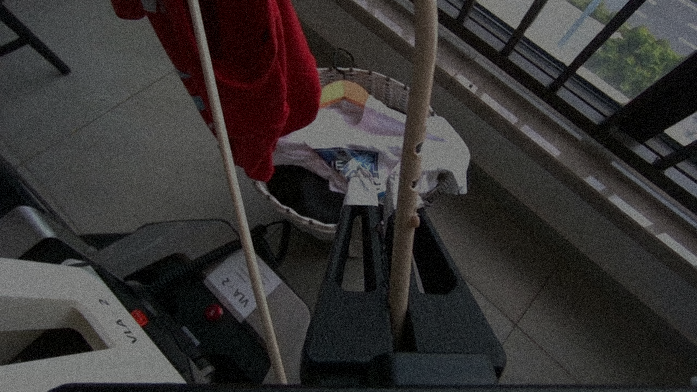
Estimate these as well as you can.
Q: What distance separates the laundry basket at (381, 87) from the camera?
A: about 0.73 meters
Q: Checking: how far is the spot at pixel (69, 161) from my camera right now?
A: about 0.95 meters
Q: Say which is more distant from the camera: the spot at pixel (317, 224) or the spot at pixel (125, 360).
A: the spot at pixel (317, 224)
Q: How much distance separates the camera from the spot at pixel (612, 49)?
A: about 0.68 meters
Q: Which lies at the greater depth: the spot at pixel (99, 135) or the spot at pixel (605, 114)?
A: the spot at pixel (99, 135)
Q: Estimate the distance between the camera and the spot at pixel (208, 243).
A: about 0.64 meters
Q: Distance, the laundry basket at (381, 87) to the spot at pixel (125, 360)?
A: about 0.62 meters
